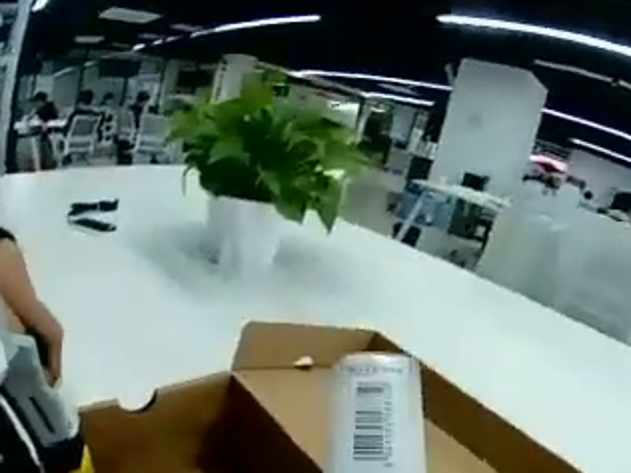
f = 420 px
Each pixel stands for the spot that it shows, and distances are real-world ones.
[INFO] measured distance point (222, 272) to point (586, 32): 3.95m
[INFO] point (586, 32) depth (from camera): 2.95m
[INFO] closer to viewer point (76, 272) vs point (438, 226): Point (76, 272)
